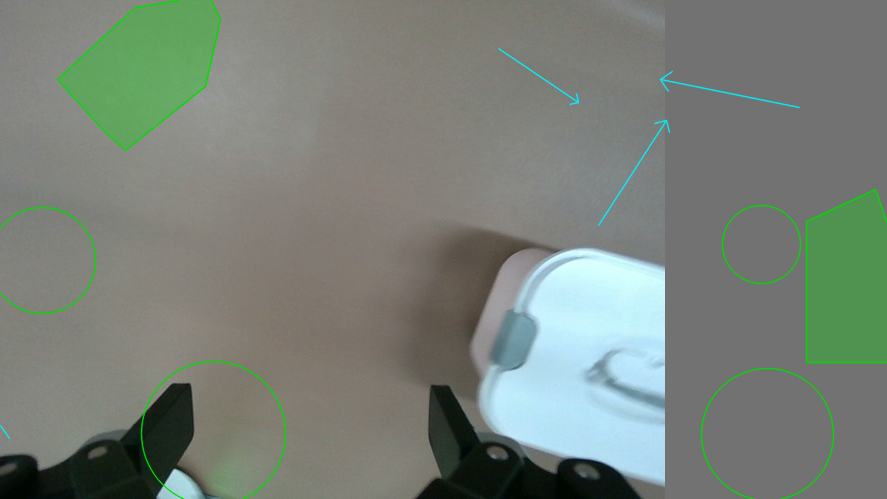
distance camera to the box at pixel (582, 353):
44.2 cm.
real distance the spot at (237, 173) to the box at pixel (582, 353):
48.6 cm.
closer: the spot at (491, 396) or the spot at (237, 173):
The spot at (491, 396).
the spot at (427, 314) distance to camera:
60.3 cm.
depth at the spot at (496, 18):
51.7 cm.
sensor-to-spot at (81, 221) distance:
59.4 cm.
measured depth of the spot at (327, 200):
57.4 cm.
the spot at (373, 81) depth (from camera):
53.9 cm.
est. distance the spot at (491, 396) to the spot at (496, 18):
47.3 cm.
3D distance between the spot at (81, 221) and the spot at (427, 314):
53.4 cm.
